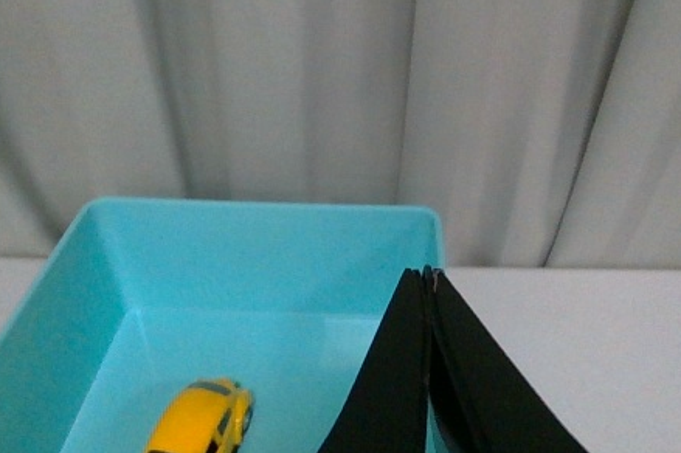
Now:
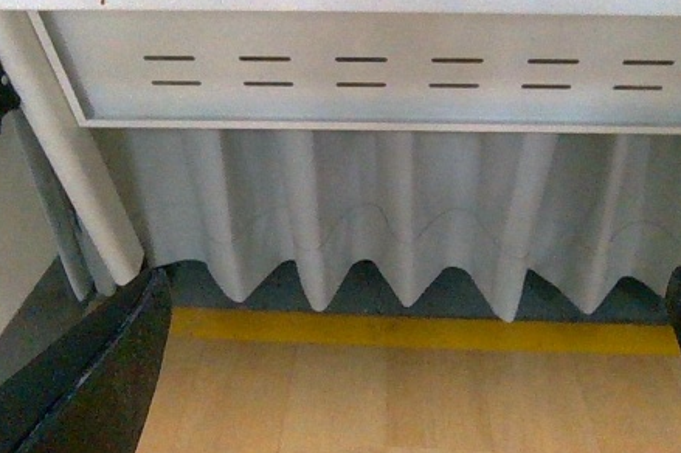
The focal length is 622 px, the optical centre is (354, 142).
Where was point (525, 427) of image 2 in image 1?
out of view
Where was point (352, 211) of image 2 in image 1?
hidden
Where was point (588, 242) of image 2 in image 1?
hidden
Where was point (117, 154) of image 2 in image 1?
hidden
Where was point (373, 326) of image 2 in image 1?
hidden
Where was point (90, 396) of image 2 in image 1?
on the gripper
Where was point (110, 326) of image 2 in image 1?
on the gripper
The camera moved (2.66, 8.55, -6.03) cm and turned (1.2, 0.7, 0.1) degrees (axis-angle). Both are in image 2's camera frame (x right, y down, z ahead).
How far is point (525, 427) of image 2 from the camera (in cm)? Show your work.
Same point in image 1: out of view, so can't triangulate
Estimated depth ≈ 69.3 cm
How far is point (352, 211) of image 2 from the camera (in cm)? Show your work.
Same point in image 1: hidden, so can't triangulate
Estimated depth ≈ 78.2 cm
